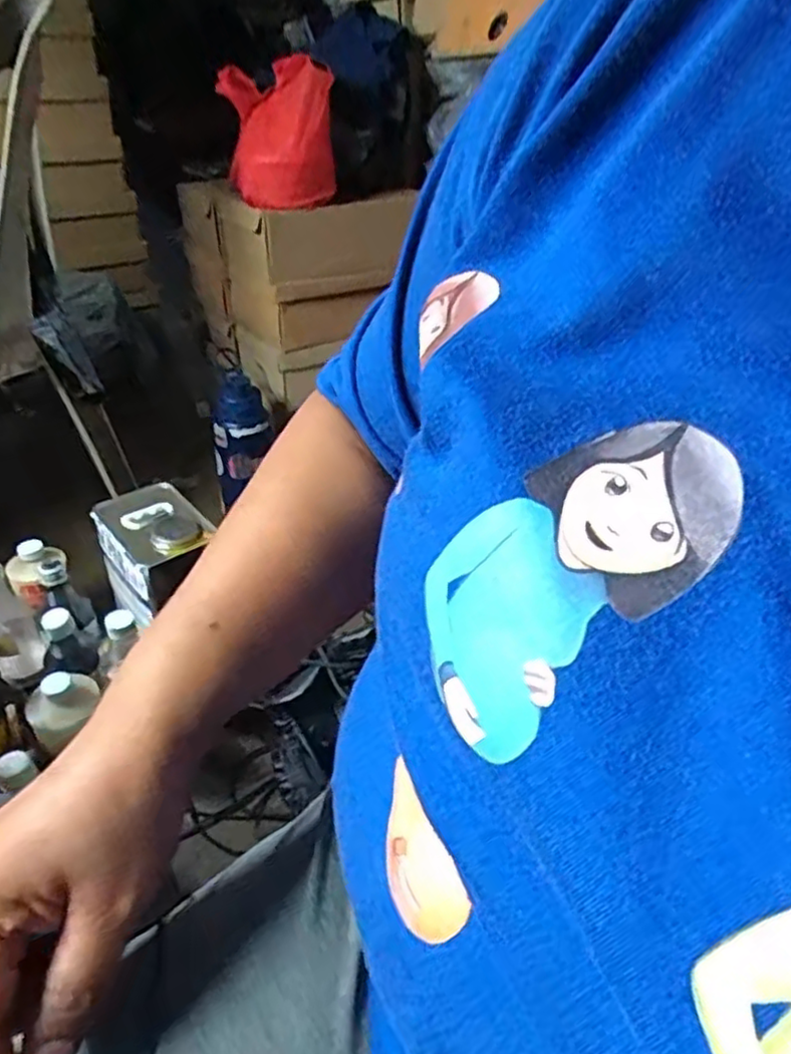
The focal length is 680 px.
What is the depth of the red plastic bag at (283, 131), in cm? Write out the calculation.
Edges: (293, 54), (293, 210)
True size ≈ 22.5 cm
Apparent size = 210 − 54 = 156 px
Depth = focal length × true size / apparent size = 680 × 22.5 / 156 = 98.1 cm
